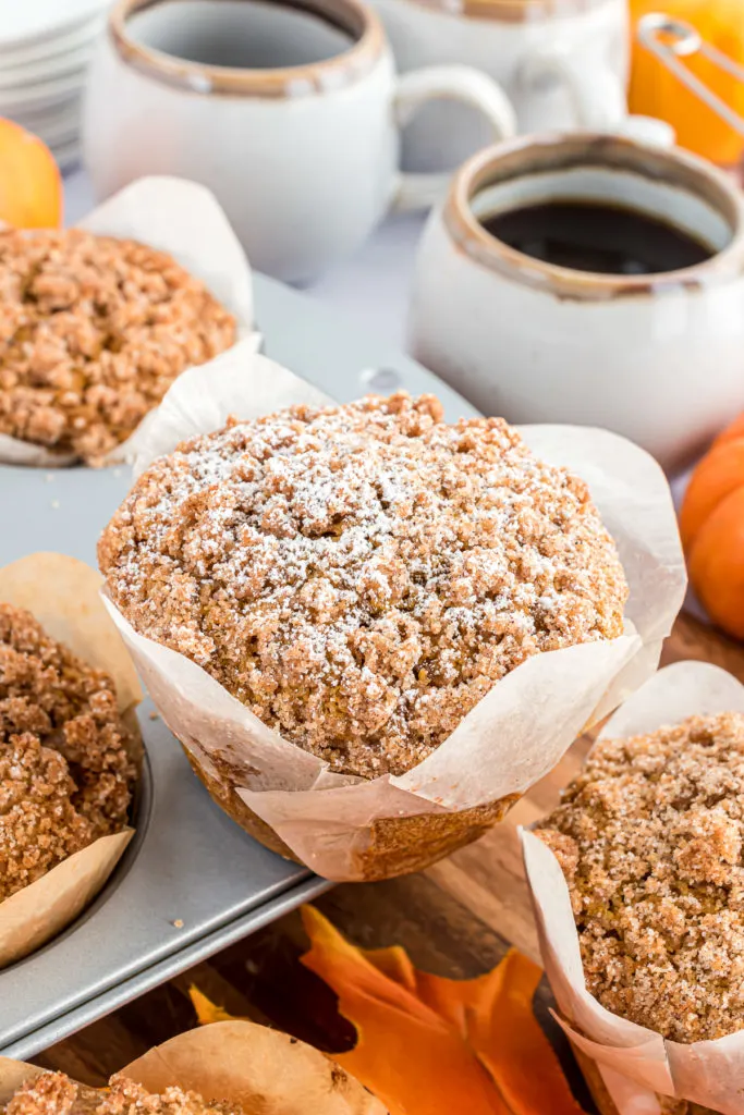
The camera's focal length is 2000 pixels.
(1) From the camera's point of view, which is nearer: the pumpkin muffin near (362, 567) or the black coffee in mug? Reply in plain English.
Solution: Comparing how far the pumpkin muffin near (362, 567) and the black coffee in mug are from the camera, the nearer is the pumpkin muffin.
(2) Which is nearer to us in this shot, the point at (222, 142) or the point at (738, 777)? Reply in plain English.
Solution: In this photo, of the point at (222, 142) and the point at (738, 777), the one closer to the camera is the point at (738, 777).
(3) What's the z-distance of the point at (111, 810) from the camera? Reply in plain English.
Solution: The camera's distance to the point at (111, 810) comes out to 39.1 cm.
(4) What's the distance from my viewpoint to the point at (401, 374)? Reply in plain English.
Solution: Judging by eye, the point at (401, 374) is 49.9 cm from the camera.
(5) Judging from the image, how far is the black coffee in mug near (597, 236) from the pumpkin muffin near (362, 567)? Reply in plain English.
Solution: Going straight from the black coffee in mug near (597, 236) to the pumpkin muffin near (362, 567) covers 18.9 cm.
